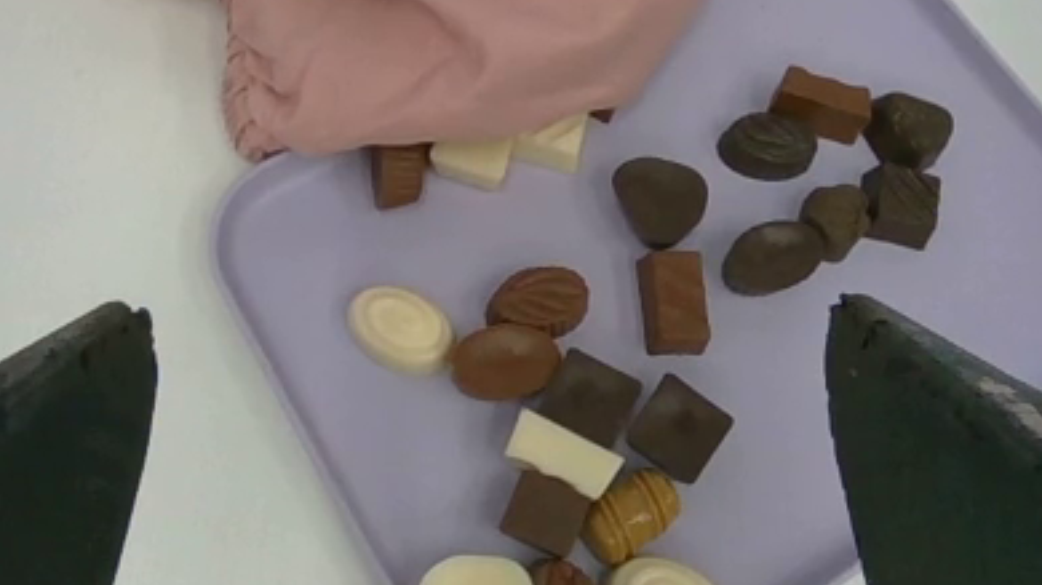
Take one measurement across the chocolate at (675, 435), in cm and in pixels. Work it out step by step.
Physical size ≈ 2.8 cm
Edges: (654, 467), (702, 396)
Size in the image = √((702 - 654)² + (467 - 396)²) = 86 px
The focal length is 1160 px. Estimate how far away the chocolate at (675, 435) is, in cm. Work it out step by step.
Depth = focal length × physical size / size in the image = 1160 × 2.8 / 86 = 37.8 cm
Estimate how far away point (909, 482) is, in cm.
11.8
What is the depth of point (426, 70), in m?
0.381
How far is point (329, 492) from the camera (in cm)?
37.3
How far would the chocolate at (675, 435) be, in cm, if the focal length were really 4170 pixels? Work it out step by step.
Depth = focal length × physical size / size in the image = 4170 × 2.8 / 86 = 135.8 cm
